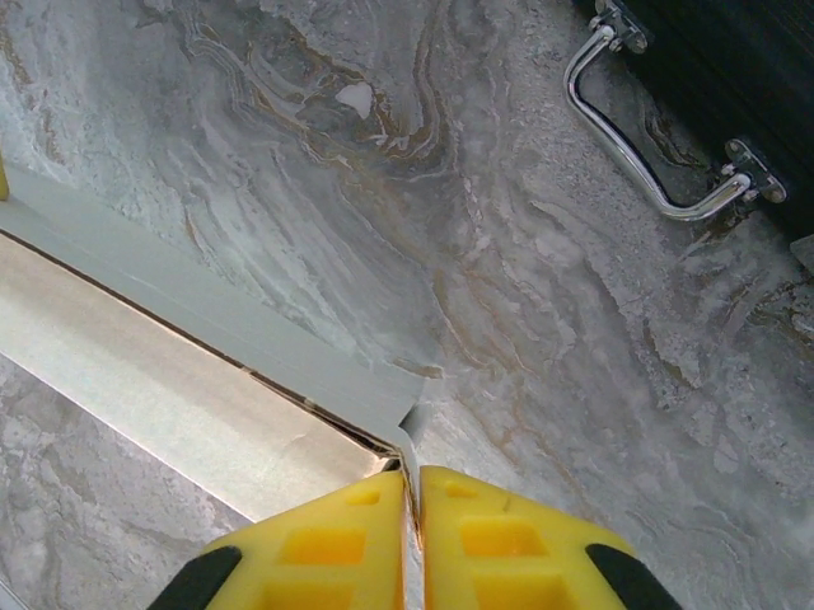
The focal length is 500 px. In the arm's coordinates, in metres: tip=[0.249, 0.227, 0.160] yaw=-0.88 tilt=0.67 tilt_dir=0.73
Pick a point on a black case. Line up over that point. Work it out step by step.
Black case: at (728, 62)
Spot straight below the gripper: (421, 450)
Offset right in the picture ≈ 0.133 m
Offset up in the picture ≈ 0.159 m
Picture right, in the arm's axes = (cos(yaw), sin(yaw)) = (cos(-0.88), sin(-0.88)) = (0.637, -0.771)
Picture up, in the arm's axes = (-sin(yaw), cos(yaw)) = (0.771, 0.637)
Move = offset right · picture right + offset up · picture up = 0.133 · (0.637, -0.771) + 0.159 · (0.771, 0.637) = (0.207, -0.001) m
Target = tip + move = (0.249, 0.227) + (0.207, -0.001) = (0.456, 0.226) m
Distance to move = √(0.207² + (-0.001)²) = 0.207 m
Lined up already (within 0.02 m)? 0.207 ≥ 0.02, so no
